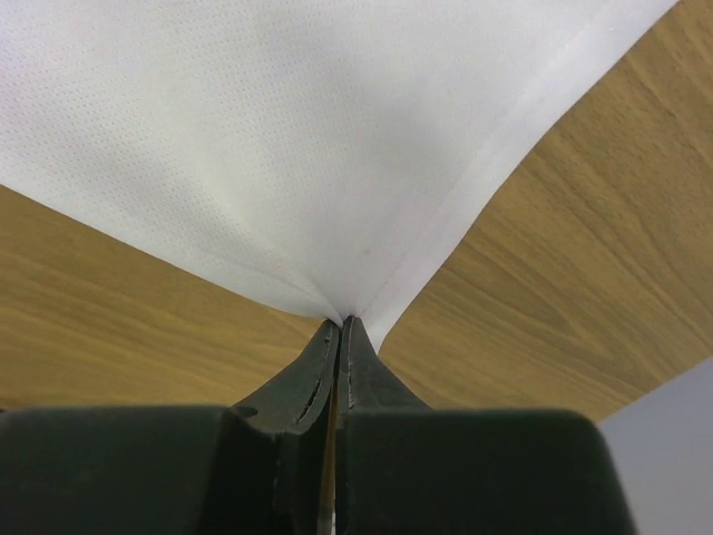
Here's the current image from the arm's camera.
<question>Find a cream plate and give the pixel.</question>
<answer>Not visible</answer>
